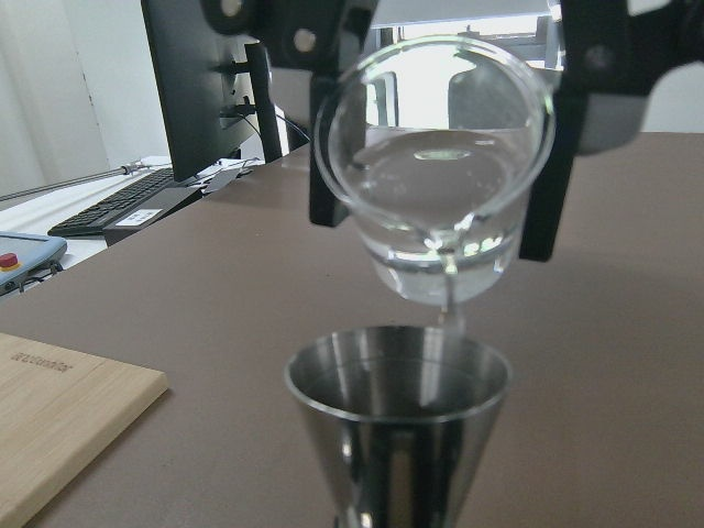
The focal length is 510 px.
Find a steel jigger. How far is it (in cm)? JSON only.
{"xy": [396, 385], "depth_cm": 13.3}
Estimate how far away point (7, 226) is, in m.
1.114
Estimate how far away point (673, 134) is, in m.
1.061
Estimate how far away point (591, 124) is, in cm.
11.8
